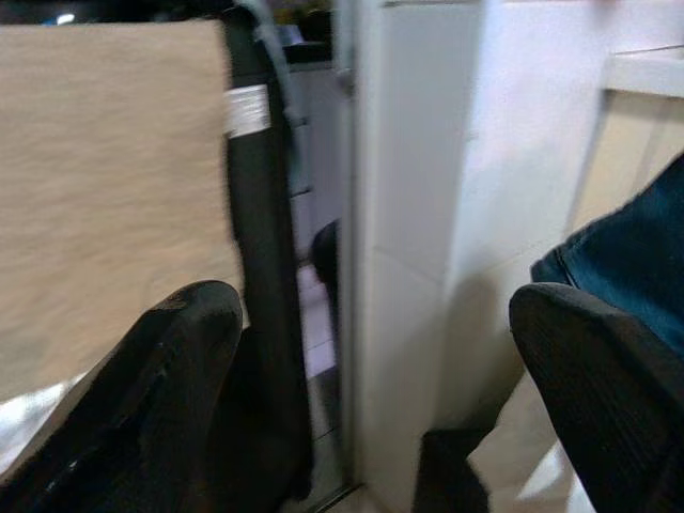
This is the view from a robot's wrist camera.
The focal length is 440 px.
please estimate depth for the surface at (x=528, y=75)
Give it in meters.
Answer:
0.406 meters.
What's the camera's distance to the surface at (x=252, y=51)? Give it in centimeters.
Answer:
42.8 centimeters.
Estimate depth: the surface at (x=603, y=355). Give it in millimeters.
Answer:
71 millimeters.
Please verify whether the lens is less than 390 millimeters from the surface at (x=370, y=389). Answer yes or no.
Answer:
No.
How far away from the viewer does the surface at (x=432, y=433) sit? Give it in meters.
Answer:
0.596 meters.
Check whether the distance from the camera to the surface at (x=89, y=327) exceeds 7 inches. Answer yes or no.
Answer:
Yes.
